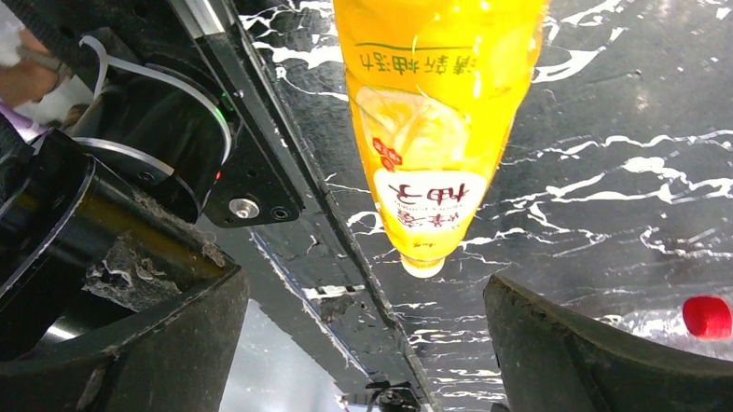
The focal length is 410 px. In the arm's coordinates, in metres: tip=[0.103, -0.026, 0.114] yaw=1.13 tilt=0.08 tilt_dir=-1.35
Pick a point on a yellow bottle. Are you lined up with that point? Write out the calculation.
Yellow bottle: pixel (440, 55)
Going straight down, the gripper lands at: (372, 182)
Error right in the picture ~ 0.020 m
Error up in the picture ~ 0.072 m
Picture right, in the arm's axes = (cos(yaw), sin(yaw)) = (cos(1.13), sin(1.13)) = (0.427, 0.904)
Picture up, in the arm's axes = (-sin(yaw), cos(yaw)) = (-0.904, 0.427)
Move = error right * picture right + error up * picture up = 0.020 * (0.427, 0.904) + 0.072 * (-0.904, 0.427) = (-0.057, 0.049) m
New position = tip + move = (0.103, -0.026) + (-0.057, 0.049) = (0.046, 0.023) m
Length of the move = sqrt((-0.057)**2 + 0.049**2) = 0.075 m
Lined up (within 0.02 m)? 0.075 >= 0.02, so no
